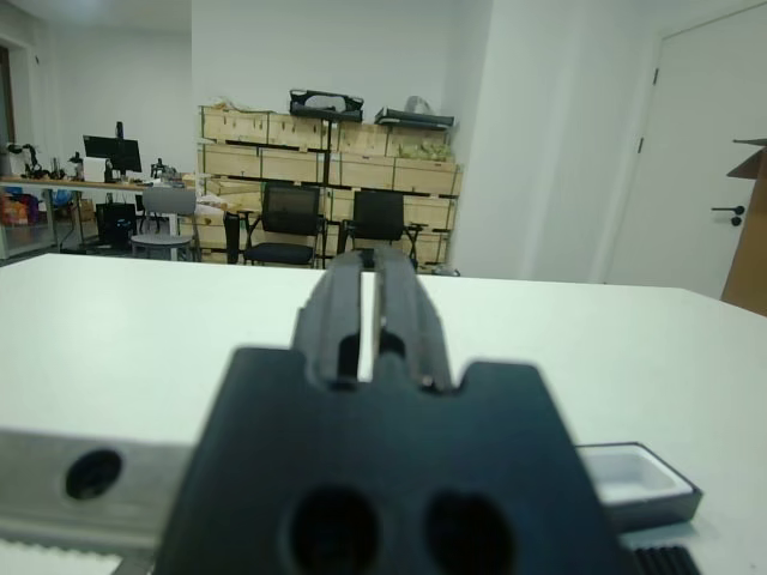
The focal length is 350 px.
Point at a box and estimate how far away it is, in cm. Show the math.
Position in the image: (634, 479)
Opposite edges: (634, 442), (649, 527)
Span in the image = √((649 - 634)² + (527 - 442)²) = 86 px
Physical span ≈ 5.8 cm
Depth = focal length · physical span / span in the image = 350 · 5.8 / 86 = 23.6 cm
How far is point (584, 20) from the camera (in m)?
2.46
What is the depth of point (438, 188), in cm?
310.1
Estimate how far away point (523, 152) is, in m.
2.74
